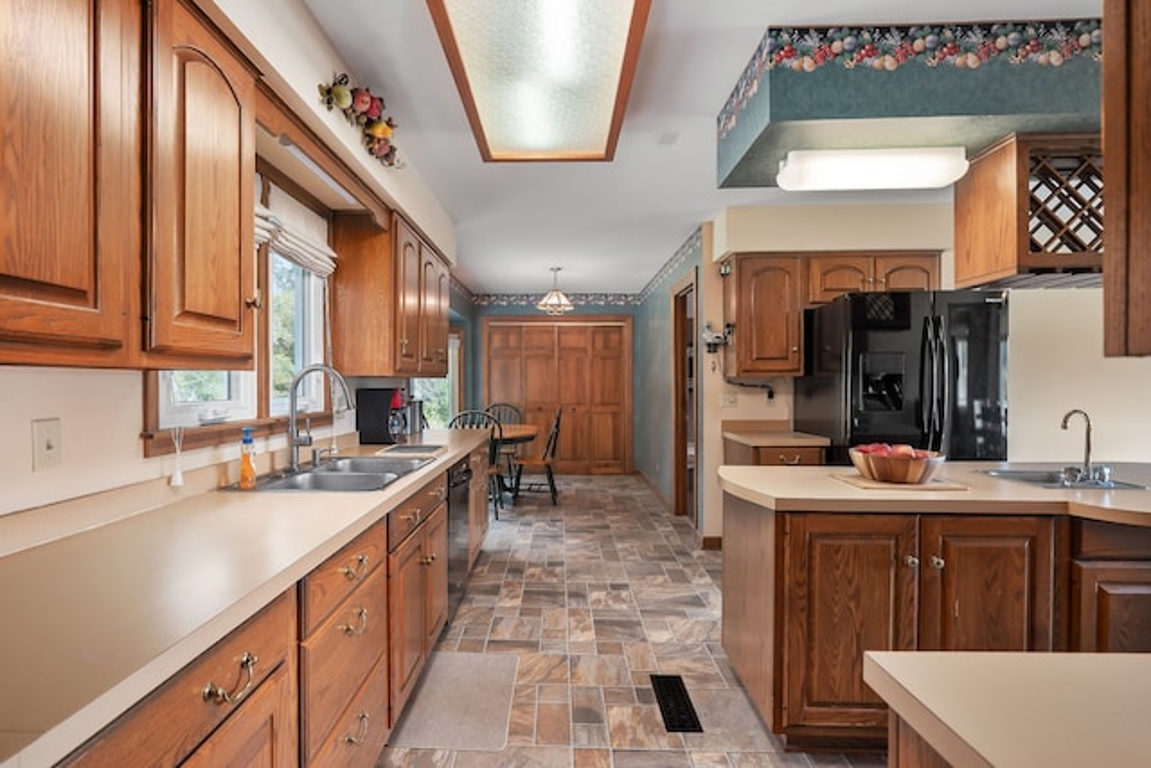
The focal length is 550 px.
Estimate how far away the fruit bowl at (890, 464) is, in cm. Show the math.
Edge pixels: (849, 455), (944, 460)
Actual size: about 34.4 cm
Apparent size = sqrt((944 - 849)^2 + (460 - 455)^2) = 95 px
Depth = focal length * actual size / apparent size = 550 * 34.4 / 95 = 199.2 cm
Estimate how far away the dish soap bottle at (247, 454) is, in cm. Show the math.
Edge pixels: (249, 426), (247, 489)
Actual size: about 20.7 cm
Apparent size = sqrt((249 - 247)^2 + (489 - 426)^2) = 63 px
Depth = focal length * actual size / apparent size = 550 * 20.7 / 63 = 180.7 cm
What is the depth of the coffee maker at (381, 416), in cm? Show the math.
Edge pixels: (378, 387), (378, 444)
Actual size: about 32.1 cm
Apparent size = 444 - 387 = 57 px
Depth = focal length * actual size / apparent size = 550 * 32.1 / 57 = 309.7 cm
